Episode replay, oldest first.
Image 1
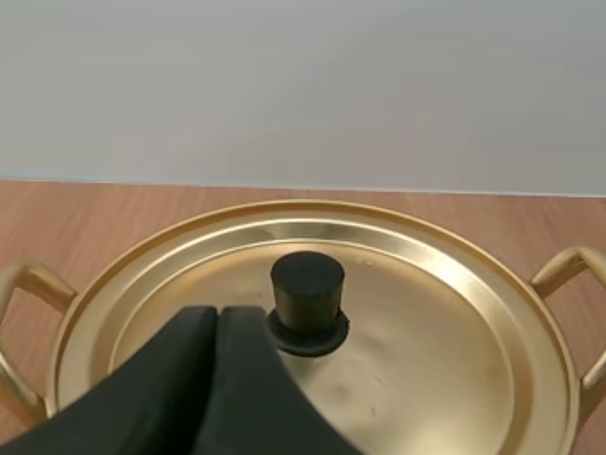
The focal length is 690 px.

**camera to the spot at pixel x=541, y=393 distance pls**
approximately 22.1 cm

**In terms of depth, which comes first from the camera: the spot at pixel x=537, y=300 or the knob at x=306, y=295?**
the knob at x=306, y=295

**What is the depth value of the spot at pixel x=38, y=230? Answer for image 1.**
approximately 40.5 cm

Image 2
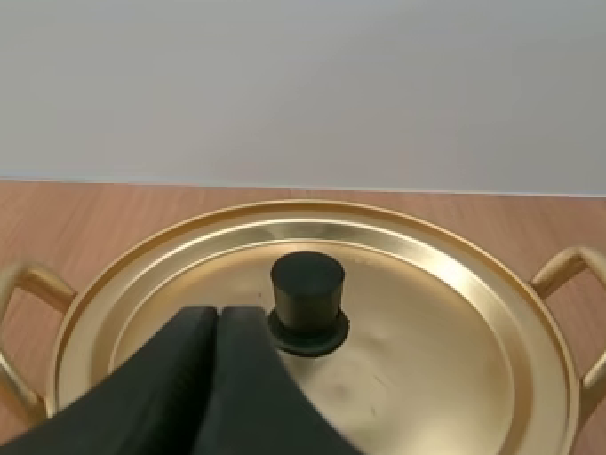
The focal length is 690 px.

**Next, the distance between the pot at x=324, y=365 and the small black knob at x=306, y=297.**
approximately 2.3 cm

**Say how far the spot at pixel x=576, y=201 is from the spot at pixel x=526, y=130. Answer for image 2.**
approximately 6.1 cm

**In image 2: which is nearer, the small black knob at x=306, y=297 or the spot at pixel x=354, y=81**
the small black knob at x=306, y=297

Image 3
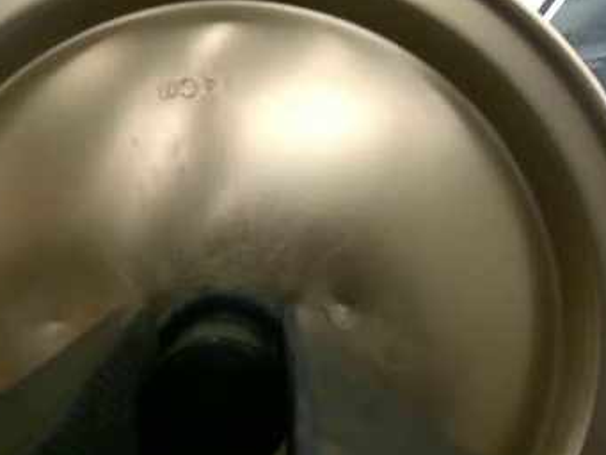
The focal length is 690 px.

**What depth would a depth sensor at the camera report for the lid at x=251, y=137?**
approximately 14.3 cm

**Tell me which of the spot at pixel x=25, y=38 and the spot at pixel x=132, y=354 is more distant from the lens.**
the spot at pixel x=25, y=38

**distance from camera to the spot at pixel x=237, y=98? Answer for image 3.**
approximately 14.3 cm

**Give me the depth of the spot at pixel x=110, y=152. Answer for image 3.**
approximately 14.2 cm

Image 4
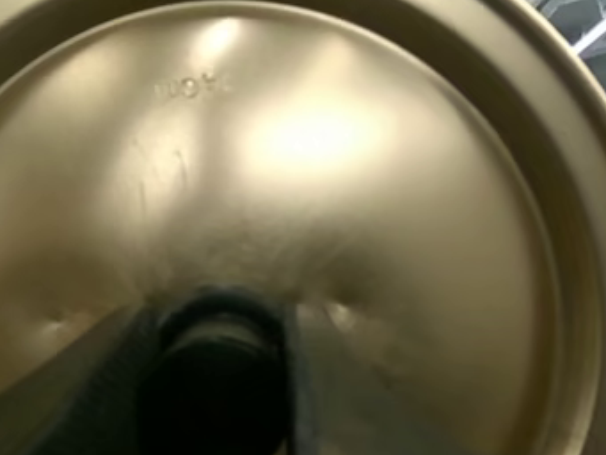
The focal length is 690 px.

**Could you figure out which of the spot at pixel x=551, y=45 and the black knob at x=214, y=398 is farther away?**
the spot at pixel x=551, y=45

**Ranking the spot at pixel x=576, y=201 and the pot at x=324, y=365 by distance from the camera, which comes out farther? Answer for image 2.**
the spot at pixel x=576, y=201

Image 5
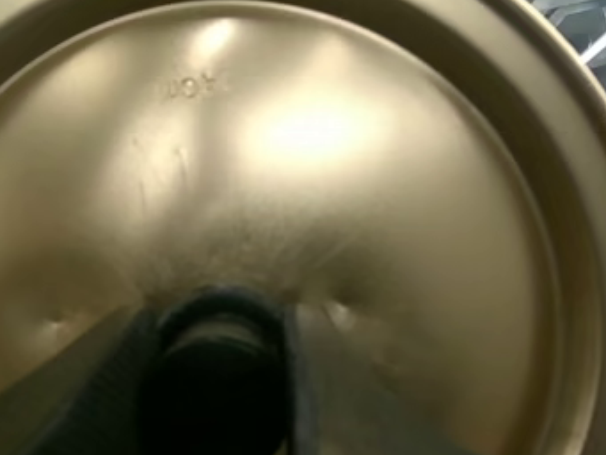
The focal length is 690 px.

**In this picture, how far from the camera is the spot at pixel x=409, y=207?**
approximately 14.5 cm

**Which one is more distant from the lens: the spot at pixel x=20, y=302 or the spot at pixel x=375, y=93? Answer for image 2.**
the spot at pixel x=375, y=93

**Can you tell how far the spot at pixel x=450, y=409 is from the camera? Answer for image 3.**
approximately 14.8 cm

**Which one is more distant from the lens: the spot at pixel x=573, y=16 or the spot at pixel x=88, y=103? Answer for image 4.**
the spot at pixel x=573, y=16

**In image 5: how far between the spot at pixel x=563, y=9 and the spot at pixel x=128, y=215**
approximately 469.6 cm

